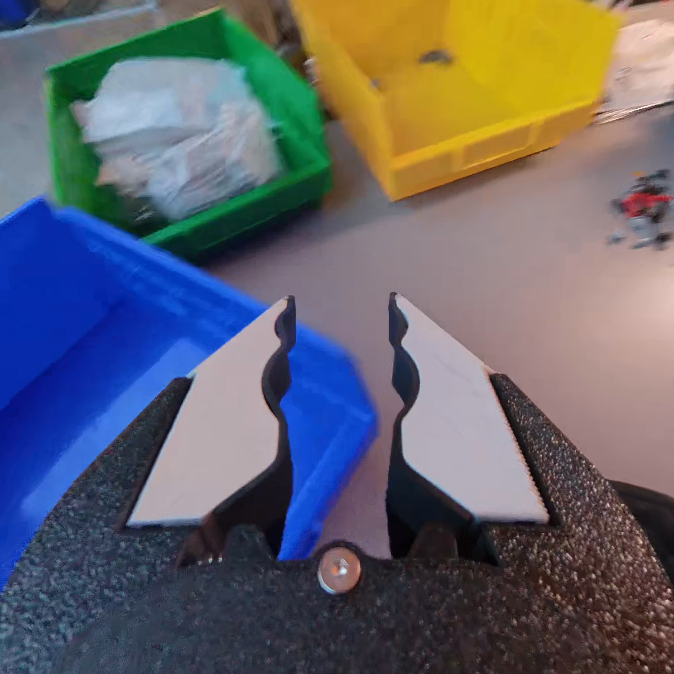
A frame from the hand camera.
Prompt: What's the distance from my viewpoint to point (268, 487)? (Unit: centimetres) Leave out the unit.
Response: 6.9

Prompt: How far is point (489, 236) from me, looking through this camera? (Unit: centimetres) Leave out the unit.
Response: 32.7

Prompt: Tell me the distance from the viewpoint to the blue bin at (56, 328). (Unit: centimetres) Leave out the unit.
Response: 31.9

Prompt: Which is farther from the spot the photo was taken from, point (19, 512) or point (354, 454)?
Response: point (19, 512)

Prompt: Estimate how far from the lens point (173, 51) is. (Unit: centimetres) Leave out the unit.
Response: 45.2

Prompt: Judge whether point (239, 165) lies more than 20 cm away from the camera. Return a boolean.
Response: True

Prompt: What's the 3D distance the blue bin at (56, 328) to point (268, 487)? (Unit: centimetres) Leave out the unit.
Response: 33.7

